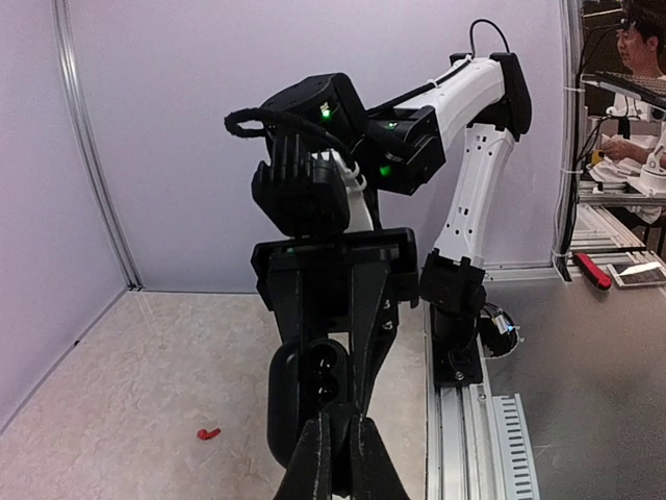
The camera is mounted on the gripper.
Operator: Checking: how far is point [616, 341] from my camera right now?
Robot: Approximately 46.2 cm.
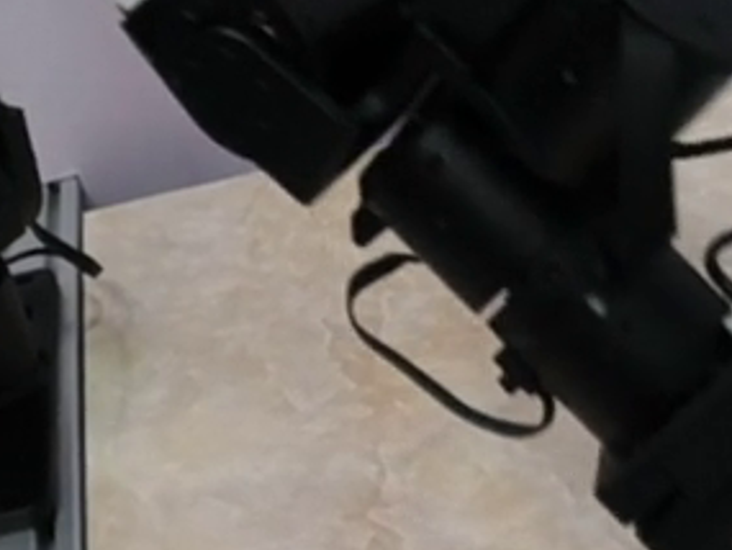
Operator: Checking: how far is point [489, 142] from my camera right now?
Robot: Approximately 36.7 cm.
